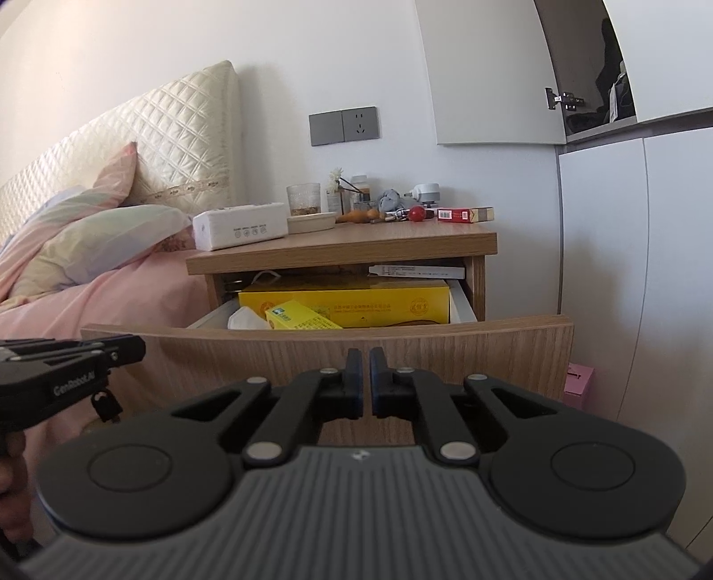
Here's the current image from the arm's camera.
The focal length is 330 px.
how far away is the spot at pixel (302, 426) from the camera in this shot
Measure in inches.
2.7
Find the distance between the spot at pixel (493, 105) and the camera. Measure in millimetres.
706
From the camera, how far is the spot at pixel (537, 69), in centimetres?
65.7
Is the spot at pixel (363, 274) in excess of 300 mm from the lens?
Yes
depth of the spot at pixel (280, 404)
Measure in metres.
0.075
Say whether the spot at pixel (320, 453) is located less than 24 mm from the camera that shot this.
No
